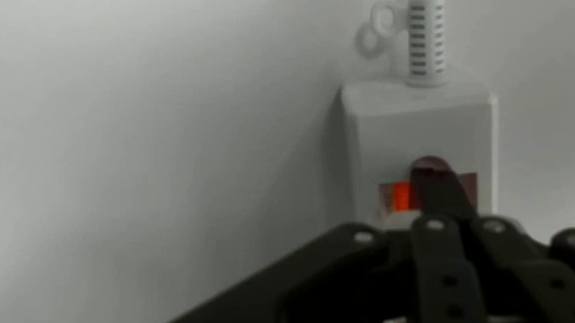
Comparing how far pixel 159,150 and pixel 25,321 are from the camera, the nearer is pixel 159,150.
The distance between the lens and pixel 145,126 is 20.7 centimeters.
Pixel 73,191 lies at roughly 21.8 centimeters from the camera.
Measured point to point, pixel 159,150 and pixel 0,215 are 7.1 centimeters apart.
